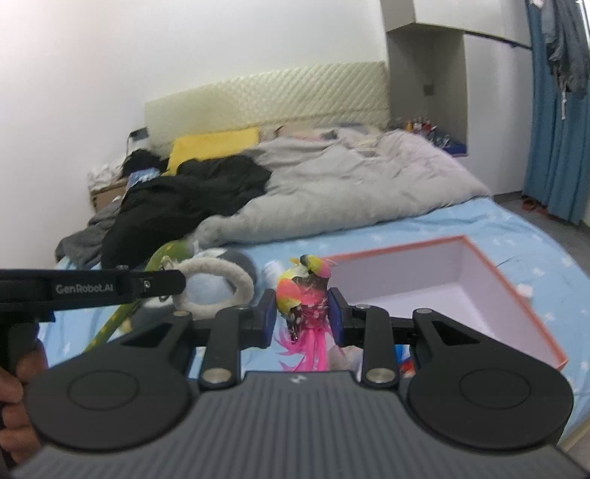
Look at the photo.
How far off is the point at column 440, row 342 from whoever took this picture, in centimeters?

6.7 cm

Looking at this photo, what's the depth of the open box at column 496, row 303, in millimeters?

377 mm

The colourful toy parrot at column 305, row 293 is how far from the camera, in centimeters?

13.7 cm

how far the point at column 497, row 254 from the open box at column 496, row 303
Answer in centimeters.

26.7 cm

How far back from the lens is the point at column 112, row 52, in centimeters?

149.6 cm

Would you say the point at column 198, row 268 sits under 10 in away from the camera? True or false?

true

